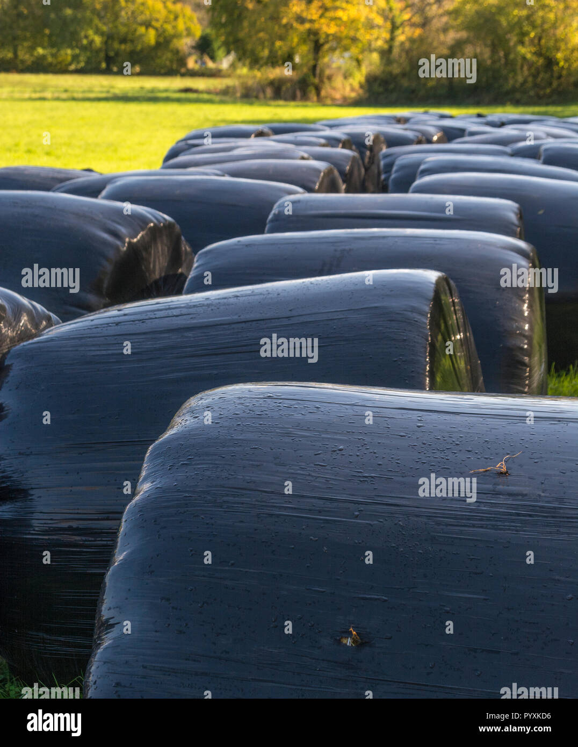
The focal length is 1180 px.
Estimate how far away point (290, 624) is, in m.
2.241
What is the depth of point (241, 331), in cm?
314.1
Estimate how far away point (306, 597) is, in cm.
226.2
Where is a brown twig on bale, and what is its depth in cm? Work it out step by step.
Pixel: (498, 465)
Edges: (470, 472), (521, 452)
Span in the image = sqrt((521 - 470)**2 + (472 - 452)**2) = 55 px
Real span ~ 11.0 cm
Depth = focal length * real span / span in the image = 1180 * 11.0 / 55 = 236.0 cm
